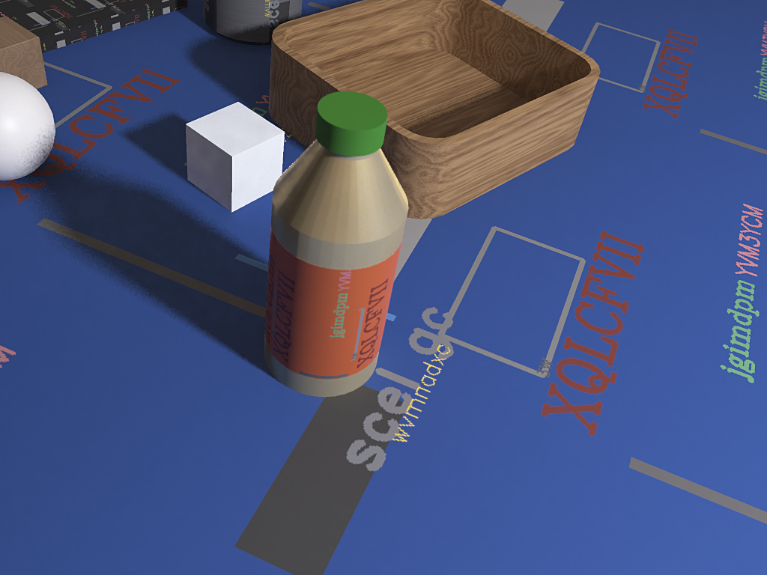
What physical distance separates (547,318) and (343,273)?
17.7 centimetres

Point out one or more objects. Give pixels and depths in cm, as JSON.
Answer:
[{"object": "bin", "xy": [438, 90], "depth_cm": 66.2}, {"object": "cube", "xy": [234, 155], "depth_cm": 49.1}]

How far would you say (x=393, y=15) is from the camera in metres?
0.655

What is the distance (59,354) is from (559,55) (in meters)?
0.431

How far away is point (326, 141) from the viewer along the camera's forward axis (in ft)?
1.101

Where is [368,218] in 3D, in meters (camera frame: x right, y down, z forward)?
(-0.007, -0.030, 0.349)

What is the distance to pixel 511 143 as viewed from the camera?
1.825ft

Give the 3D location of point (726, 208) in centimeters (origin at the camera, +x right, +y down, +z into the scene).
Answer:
(25.9, -6.0, 60.3)

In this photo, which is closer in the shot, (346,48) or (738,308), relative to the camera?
(738,308)

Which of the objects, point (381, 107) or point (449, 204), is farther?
point (449, 204)

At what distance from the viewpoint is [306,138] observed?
580 millimetres

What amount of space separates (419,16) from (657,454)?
42.3 centimetres

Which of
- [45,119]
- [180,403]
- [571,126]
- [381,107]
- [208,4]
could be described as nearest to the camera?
[381,107]

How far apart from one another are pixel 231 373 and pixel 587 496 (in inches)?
7.68

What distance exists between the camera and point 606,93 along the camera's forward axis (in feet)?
2.309

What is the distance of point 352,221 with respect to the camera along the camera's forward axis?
1.139 feet

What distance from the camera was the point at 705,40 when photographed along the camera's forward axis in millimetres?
812

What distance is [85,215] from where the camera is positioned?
49.9 centimetres
